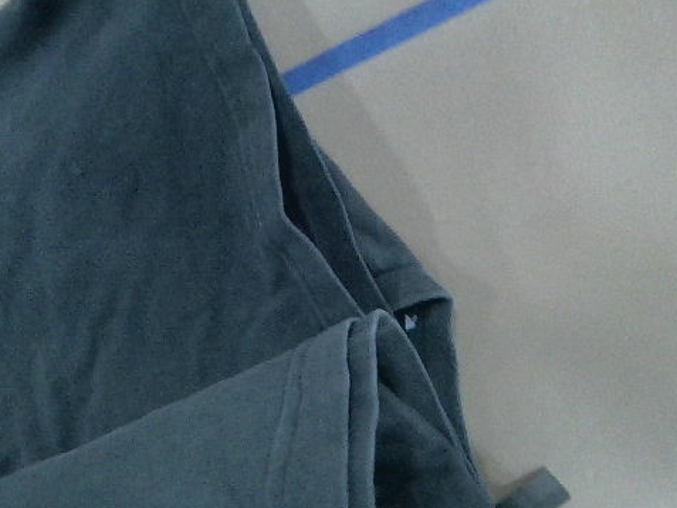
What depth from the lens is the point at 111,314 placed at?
0.293 m

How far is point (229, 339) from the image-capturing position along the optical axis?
0.924 ft

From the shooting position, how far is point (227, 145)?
0.261 m

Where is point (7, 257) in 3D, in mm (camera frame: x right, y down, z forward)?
(-154, 2, 297)

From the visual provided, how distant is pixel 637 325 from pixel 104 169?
0.223 meters

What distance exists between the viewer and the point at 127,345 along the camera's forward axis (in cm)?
29.5

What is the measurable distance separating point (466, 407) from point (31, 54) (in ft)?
0.776

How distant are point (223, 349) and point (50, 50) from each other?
0.481ft

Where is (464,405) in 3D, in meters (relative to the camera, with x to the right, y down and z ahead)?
(0.053, 0.063, 0.277)

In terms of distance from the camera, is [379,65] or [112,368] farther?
[112,368]

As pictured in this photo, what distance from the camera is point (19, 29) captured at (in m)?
0.270

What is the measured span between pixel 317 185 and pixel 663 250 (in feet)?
0.427

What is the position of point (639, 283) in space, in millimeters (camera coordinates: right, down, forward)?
(112, 11, 252)

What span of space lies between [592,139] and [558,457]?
0.421ft

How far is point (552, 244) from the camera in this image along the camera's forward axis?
0.255 m

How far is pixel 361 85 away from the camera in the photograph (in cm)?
25.6

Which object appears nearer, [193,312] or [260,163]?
[260,163]

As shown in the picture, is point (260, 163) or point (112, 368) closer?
point (260, 163)

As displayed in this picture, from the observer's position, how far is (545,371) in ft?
0.875

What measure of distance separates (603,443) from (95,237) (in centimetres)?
23.0

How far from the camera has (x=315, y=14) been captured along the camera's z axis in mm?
253
